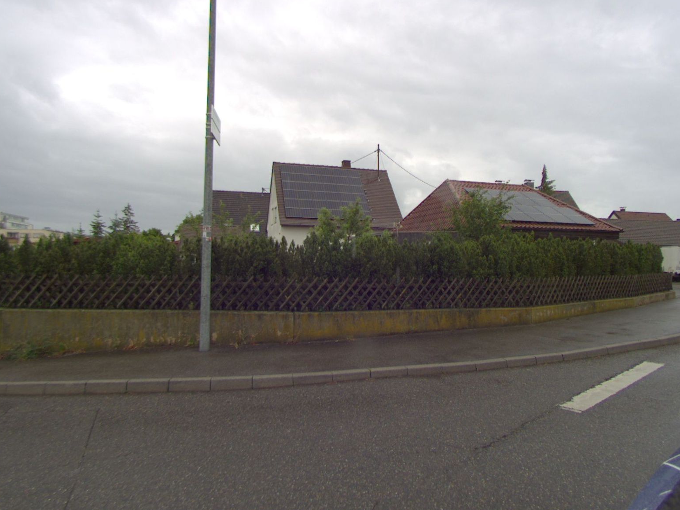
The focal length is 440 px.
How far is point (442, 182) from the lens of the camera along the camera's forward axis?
2217 cm

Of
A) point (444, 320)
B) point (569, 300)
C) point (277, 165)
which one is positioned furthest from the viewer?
point (277, 165)

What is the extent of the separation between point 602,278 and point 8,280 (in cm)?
1323

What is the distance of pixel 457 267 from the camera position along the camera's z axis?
846 cm

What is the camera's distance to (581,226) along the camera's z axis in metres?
18.8

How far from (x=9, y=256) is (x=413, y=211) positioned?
1899cm

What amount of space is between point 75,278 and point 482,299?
7683 millimetres

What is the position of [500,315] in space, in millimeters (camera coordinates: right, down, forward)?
(3163, 1146, 8781)

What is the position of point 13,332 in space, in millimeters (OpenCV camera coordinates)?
(-5529, 1266, 7247)

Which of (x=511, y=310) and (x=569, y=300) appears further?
(x=569, y=300)

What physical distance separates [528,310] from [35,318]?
915 cm

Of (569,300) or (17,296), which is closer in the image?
(17,296)

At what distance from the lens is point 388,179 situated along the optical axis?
35016 millimetres

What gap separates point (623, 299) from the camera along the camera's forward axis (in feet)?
37.6

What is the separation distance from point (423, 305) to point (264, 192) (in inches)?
1866

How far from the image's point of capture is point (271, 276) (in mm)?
7856

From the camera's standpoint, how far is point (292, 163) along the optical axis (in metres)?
33.5

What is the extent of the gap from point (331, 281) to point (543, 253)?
5226 mm

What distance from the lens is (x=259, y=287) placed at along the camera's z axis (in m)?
7.99

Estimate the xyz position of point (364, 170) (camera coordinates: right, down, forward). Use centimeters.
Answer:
(193, -659, 3510)

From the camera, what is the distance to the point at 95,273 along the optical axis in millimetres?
7577

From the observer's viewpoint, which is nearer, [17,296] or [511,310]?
[17,296]

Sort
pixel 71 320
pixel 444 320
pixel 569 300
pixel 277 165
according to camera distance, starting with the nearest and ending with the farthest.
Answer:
1. pixel 71 320
2. pixel 444 320
3. pixel 569 300
4. pixel 277 165
